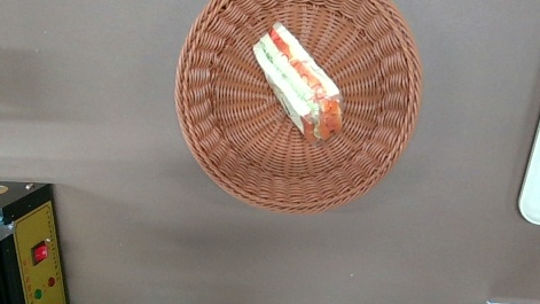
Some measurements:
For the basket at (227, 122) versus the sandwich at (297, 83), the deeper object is the basket.
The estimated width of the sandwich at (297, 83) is 5.5 cm.
